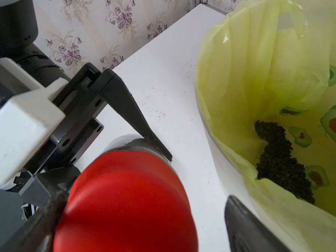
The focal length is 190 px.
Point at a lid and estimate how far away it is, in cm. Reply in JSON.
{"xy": [128, 208], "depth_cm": 7.8}
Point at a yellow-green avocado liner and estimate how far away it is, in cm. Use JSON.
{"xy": [279, 47], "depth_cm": 28.3}
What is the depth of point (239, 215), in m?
0.080
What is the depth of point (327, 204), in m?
0.300
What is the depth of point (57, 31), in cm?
61.5
